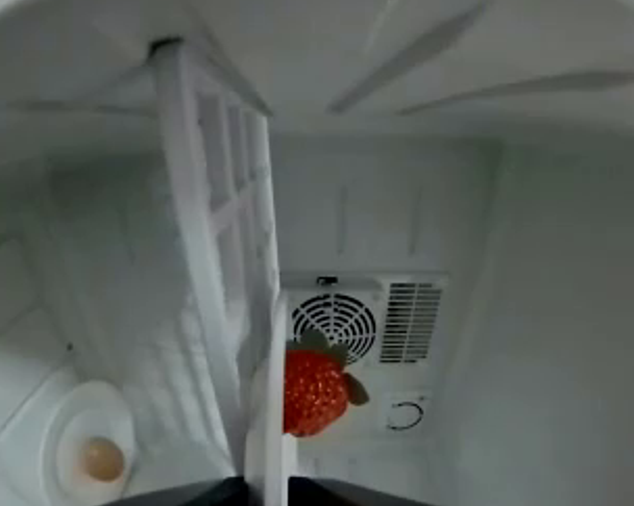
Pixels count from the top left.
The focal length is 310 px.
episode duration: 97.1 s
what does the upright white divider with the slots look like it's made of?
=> It looks like it's made of plastic.
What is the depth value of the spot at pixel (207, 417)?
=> 301 mm
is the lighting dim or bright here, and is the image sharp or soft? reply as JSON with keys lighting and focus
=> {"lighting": "dim", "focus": "soft"}
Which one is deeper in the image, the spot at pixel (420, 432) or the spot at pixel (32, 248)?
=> the spot at pixel (420, 432)
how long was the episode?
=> The episode lasted 97.1 s.
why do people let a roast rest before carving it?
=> Resting helps the meat hold on to its juices when it's cut.
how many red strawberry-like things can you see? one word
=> One
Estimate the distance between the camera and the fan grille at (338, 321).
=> 266 mm
